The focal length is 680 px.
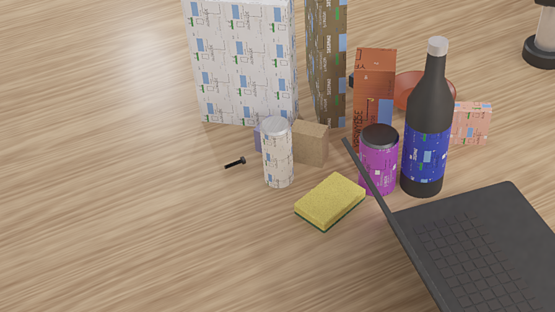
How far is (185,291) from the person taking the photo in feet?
3.508

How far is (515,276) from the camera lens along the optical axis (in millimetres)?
1039

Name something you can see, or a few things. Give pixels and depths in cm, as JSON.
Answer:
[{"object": "bottle", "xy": [427, 126], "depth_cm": 107.5}, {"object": "bolt", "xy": [236, 163], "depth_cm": 126.7}, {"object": "sponge", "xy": [329, 202], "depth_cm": 115.9}, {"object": "box", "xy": [372, 89], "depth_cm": 117.3}]

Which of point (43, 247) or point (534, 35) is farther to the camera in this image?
point (534, 35)

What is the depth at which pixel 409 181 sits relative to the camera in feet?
3.844

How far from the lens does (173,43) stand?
1598 mm

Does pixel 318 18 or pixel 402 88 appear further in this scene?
pixel 402 88

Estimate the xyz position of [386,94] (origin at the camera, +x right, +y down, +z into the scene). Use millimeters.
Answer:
(189, -107, 1175)

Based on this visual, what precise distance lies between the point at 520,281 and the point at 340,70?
0.481m

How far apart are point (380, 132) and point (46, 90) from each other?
0.772m

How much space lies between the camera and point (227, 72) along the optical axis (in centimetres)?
127.5

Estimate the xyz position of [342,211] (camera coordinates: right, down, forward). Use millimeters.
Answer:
(110, 94, 1149)

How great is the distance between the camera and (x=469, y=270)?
3.453ft

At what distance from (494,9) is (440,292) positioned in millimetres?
865

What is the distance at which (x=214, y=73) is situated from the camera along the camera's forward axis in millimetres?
1284

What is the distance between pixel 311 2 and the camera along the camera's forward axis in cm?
123.6

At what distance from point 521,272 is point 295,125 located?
0.457m

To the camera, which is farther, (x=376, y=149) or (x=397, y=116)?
(x=397, y=116)
